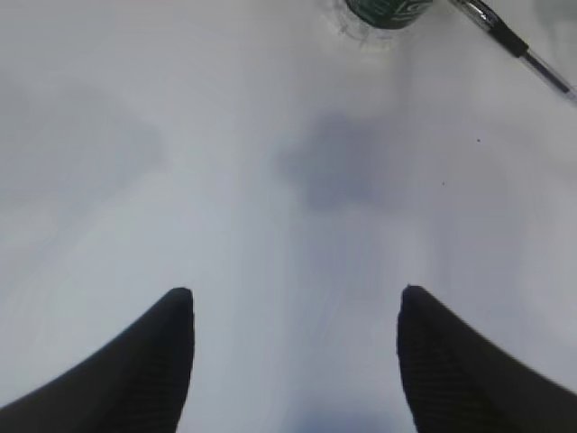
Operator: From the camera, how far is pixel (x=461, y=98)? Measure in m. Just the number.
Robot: 0.319
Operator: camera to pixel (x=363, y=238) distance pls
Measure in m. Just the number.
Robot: 0.303
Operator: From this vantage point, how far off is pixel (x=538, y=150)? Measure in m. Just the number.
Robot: 0.327
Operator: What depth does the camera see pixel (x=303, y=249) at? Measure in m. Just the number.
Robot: 0.296
